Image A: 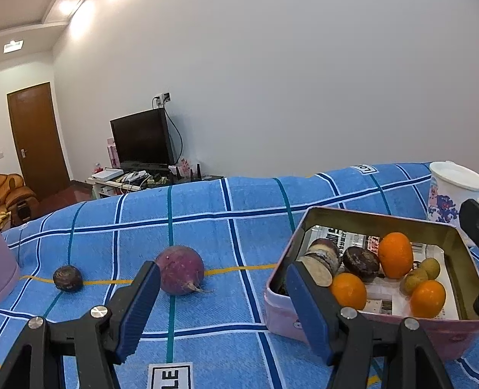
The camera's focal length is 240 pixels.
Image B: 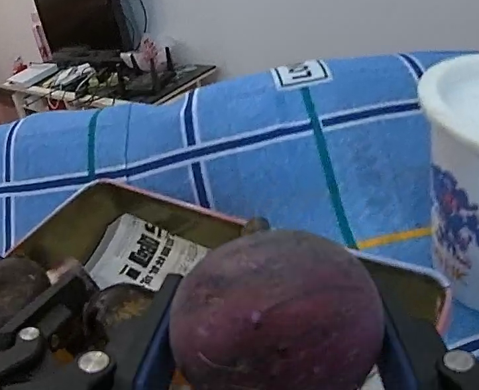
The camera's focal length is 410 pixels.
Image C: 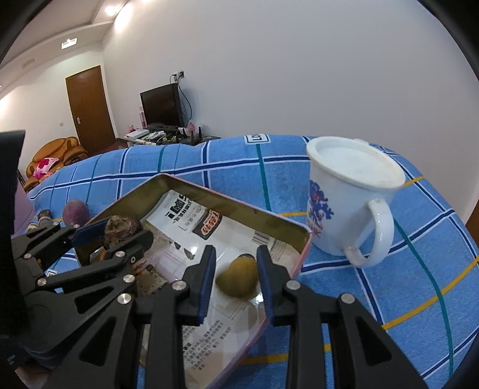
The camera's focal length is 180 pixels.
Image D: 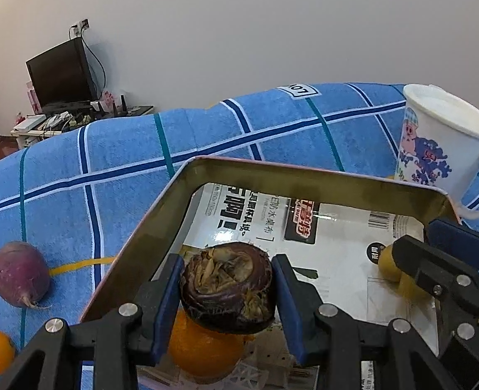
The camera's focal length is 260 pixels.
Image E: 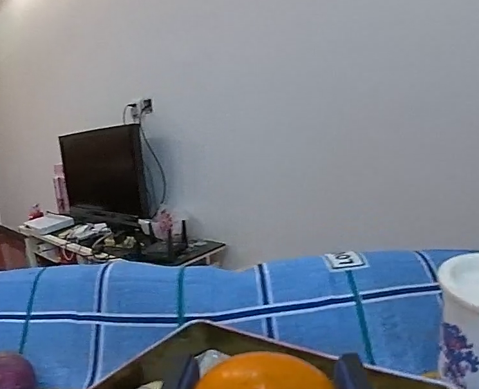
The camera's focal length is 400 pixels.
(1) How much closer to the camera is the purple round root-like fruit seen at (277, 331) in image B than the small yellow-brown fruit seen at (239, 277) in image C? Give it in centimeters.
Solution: 6.4cm
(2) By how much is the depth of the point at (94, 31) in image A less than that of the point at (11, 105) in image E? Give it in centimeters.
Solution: 128.1cm
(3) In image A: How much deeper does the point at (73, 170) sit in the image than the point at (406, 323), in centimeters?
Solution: about 338.7cm
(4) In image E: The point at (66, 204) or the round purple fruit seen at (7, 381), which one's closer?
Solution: the round purple fruit seen at (7, 381)
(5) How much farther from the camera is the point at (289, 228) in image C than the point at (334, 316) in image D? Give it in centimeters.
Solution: 7.6cm
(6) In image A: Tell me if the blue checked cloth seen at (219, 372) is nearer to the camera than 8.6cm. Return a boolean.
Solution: false
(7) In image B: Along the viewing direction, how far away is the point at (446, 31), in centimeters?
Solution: about 92.8cm
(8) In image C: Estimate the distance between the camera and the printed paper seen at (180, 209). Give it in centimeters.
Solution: about 22.7cm
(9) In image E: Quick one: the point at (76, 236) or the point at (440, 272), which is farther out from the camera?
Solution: the point at (76, 236)
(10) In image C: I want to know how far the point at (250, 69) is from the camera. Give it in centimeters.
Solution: about 99.9cm
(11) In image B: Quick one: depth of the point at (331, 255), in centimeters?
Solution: about 8.5cm
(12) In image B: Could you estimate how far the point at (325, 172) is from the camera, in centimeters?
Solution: about 23.7cm
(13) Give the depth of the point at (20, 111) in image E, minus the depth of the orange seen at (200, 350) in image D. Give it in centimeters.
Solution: 291.8cm
